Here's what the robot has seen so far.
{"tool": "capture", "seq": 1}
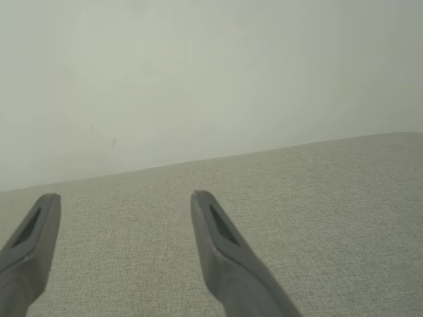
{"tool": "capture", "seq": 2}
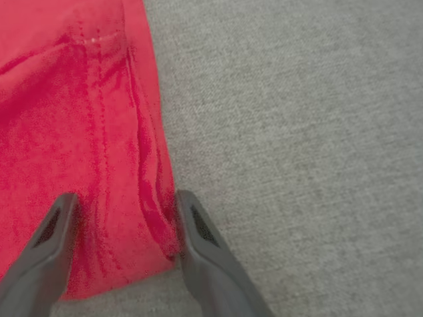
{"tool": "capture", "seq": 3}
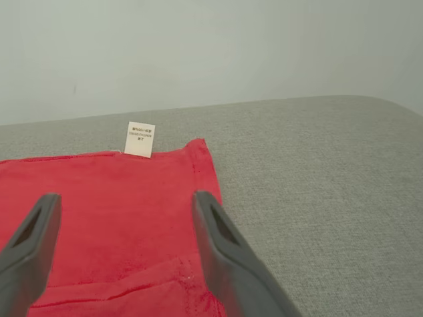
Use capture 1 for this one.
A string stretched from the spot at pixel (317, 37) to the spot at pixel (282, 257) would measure 44 cm.
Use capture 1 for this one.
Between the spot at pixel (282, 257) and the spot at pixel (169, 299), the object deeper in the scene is the spot at pixel (282, 257).
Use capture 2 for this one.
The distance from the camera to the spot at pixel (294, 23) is 14 cm.
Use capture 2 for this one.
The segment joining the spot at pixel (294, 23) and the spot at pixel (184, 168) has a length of 8 cm.
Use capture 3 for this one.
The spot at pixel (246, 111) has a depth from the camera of 45 cm.
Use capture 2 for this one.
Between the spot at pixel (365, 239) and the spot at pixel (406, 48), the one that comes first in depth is the spot at pixel (365, 239).
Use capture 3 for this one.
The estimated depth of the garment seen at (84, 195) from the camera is 26 cm.
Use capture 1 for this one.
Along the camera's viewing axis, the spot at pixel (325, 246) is 28 cm out.
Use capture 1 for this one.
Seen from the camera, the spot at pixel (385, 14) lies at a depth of 59 cm.
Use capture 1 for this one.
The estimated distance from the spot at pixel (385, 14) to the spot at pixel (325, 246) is 46 cm.
